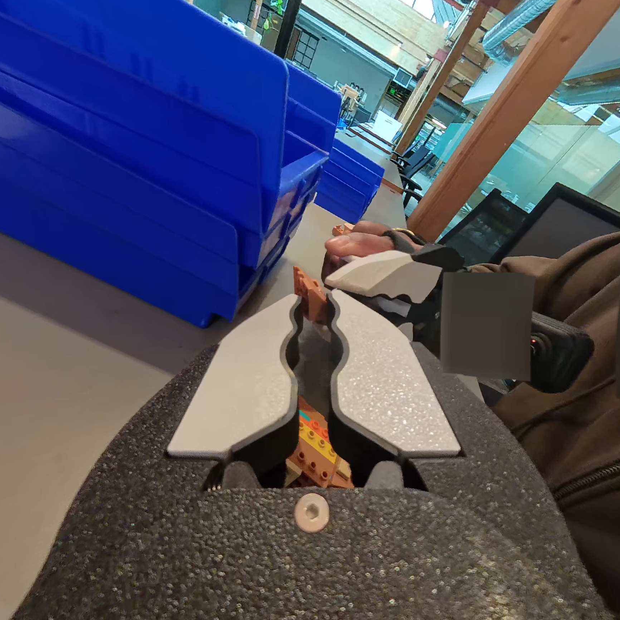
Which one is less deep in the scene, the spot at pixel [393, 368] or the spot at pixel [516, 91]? The spot at pixel [393, 368].
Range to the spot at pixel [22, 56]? 0.145m.
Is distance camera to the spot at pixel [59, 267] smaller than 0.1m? No.
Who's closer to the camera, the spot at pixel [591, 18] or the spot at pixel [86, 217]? The spot at pixel [86, 217].
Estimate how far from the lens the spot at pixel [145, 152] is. 0.158m.
